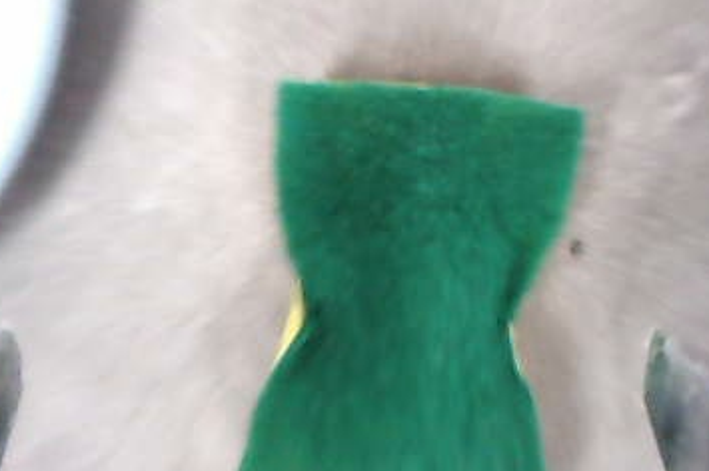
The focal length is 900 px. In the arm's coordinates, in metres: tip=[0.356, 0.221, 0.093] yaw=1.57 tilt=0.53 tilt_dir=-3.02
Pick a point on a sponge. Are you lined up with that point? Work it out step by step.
Sponge: at (426, 194)
Going straight down, the gripper lands at: (359, 341)
Offset right in the picture ≈ 0.015 m
Offset up in the picture ≈ 0.032 m
Picture right, in the arm's axes = (cos(yaw), sin(yaw)) = (cos(1.57), sin(1.57)) = (0.001, 1.000)
Picture up, in the arm's axes = (-sin(yaw), cos(yaw)) = (-1.000, 0.001)
Move = offset right × picture right + offset up × picture up = 0.015 × (0.001, 1.000) + 0.032 × (-1.000, 0.001) = (-0.032, 0.015) m
Target = tip + move = (0.356, 0.221) + (-0.032, 0.015) = (0.324, 0.236) m
Distance to move = √((-0.032)² + 0.015²) = 0.035 m
Lined up (within 0.02 m)? 0.035 ≥ 0.02, so no
